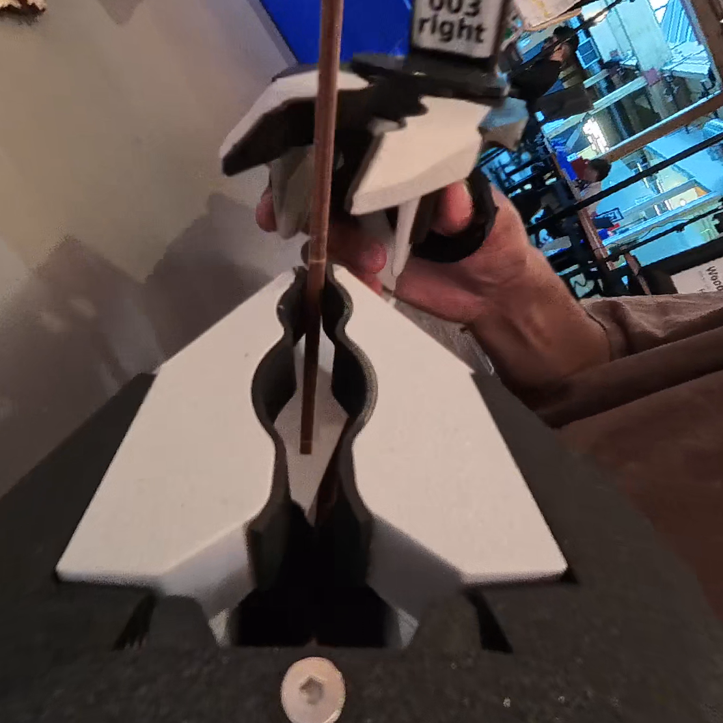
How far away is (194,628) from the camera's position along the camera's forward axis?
0.058 meters

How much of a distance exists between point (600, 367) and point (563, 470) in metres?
0.330

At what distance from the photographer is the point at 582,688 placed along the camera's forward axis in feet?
0.179

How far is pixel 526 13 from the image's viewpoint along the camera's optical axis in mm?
2254

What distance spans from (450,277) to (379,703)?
0.298 metres

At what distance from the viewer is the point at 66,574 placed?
0.063 metres

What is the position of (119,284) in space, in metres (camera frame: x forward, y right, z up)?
(0.186, -0.091, 0.030)

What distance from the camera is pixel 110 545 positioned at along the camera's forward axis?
6.6 centimetres

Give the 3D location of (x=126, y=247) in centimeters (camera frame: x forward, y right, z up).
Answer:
(19.6, -9.3, 4.6)

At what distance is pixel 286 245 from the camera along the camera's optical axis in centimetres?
30.4

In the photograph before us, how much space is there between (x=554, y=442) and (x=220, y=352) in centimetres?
6.1

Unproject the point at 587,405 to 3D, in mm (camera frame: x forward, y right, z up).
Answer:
(369, 149, -26)

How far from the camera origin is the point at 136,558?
6.5cm

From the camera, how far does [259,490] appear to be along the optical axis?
75 mm

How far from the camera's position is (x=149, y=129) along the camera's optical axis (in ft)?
0.771
